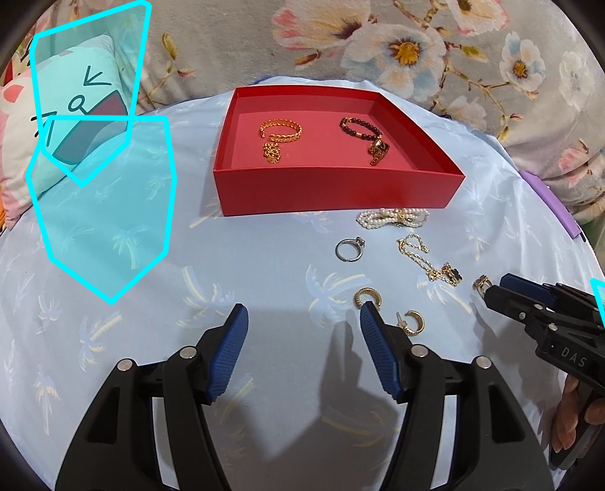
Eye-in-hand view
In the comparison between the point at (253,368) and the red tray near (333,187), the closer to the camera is the point at (253,368).
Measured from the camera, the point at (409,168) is 27.1 centimeters away.
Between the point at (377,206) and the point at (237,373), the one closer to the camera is the point at (237,373).
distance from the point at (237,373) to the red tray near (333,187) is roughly 15.3 centimeters
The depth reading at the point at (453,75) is 32.0 centimeters.
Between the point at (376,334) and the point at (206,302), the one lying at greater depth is the point at (206,302).
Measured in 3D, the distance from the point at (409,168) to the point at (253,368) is 28.7 centimeters.
